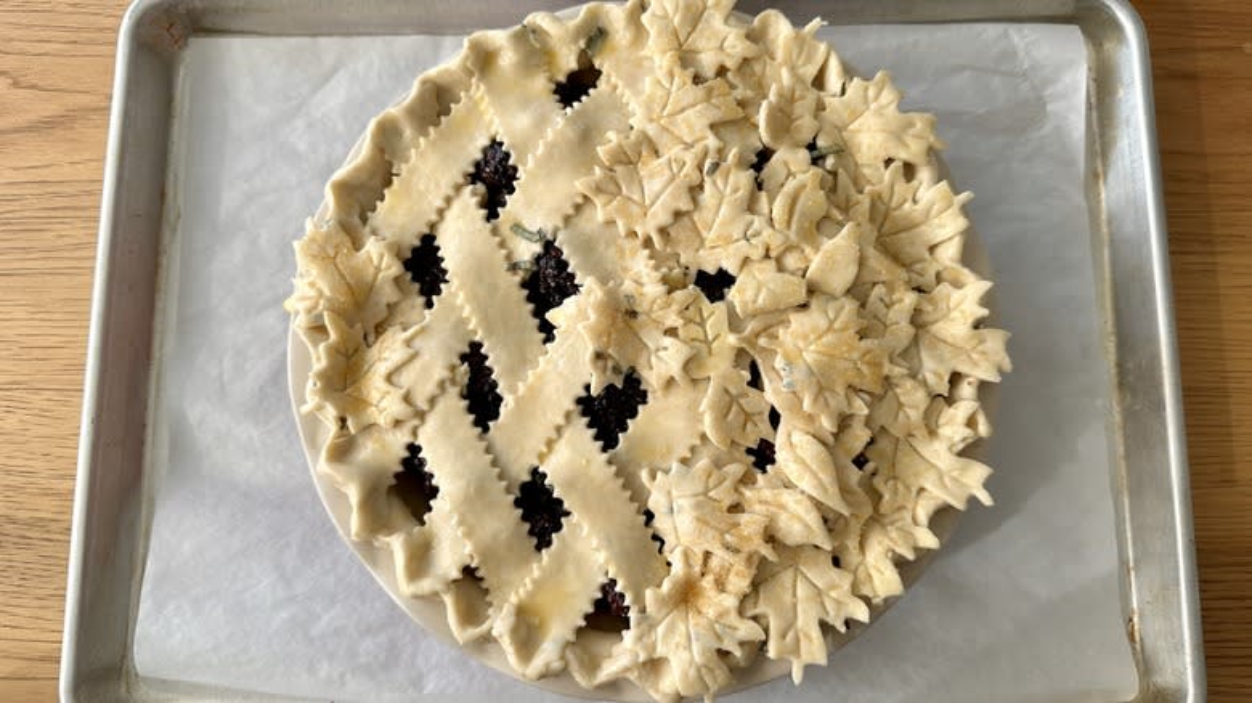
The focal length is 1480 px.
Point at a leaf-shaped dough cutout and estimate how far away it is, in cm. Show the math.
Location: (803, 605)
Edges: (795, 681), (811, 548)
Span in the image = √((811 - 795)² + (681 - 548)²) = 134 px
Real span ≈ 5.3 cm
Distance from the camera = focal length · real span / span in the image = 1480 · 5.3 / 134 = 58.5 cm
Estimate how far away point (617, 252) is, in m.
0.61
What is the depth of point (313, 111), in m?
0.73
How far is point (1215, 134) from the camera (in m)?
0.71
